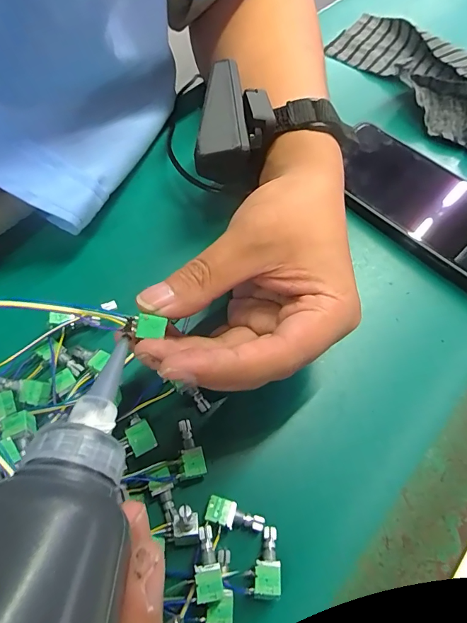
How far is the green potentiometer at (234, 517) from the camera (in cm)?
19.5
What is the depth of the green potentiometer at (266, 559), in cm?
18.6
